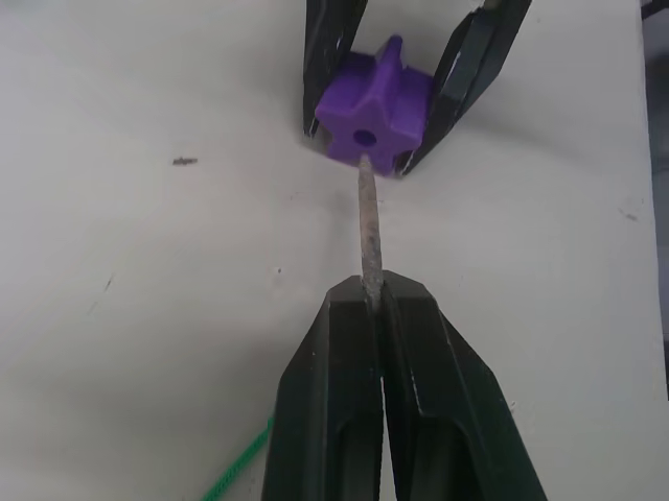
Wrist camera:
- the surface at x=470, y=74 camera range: 12 centimetres
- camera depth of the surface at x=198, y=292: 12 centimetres
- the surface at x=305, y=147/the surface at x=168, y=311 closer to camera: the surface at x=168, y=311
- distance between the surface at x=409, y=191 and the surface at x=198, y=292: 8 centimetres
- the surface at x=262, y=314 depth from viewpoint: 12 centimetres
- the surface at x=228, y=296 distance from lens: 12 centimetres
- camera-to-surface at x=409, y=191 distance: 15 centimetres
